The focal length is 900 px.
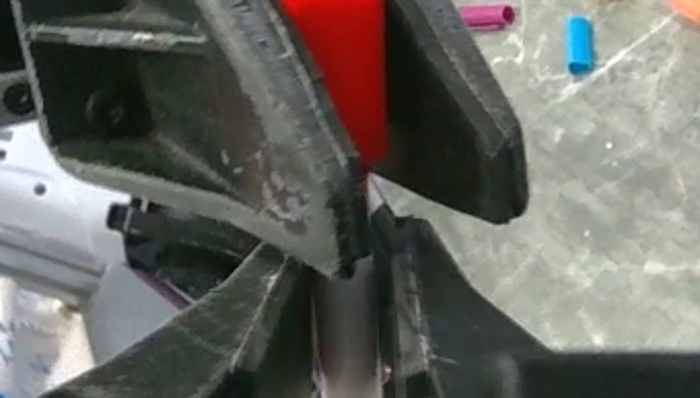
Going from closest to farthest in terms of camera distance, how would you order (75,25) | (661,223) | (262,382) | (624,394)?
(624,394) < (262,382) < (75,25) < (661,223)

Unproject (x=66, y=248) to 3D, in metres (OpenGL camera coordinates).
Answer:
(-0.243, -0.041, -0.787)

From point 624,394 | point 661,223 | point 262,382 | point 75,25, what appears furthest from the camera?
point 661,223

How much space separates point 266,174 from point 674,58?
1.153 ft

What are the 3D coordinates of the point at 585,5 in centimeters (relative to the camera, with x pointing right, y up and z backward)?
(12.8, 10.5, -47.3)

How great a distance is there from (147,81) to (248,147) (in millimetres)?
38

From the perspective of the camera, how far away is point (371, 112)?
0.112 m

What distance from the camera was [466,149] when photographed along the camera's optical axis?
0.106 meters

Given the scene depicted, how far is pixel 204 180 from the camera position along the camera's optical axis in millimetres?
131

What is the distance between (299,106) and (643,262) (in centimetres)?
32.2

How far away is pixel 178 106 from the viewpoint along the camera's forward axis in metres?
0.135

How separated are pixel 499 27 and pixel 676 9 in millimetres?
122

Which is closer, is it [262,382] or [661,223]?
[262,382]

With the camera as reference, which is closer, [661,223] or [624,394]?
[624,394]

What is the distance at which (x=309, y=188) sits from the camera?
0.101 meters

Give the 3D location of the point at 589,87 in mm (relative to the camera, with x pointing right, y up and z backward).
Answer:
(123, 57, -451)

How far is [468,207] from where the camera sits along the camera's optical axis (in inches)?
4.34

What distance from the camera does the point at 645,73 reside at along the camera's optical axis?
425 millimetres

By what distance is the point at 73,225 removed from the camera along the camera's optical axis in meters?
0.448

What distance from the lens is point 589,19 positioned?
1.533ft

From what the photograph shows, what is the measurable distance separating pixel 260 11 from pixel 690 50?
35.2 cm

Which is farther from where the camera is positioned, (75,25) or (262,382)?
(75,25)

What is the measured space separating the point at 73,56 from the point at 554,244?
326 mm
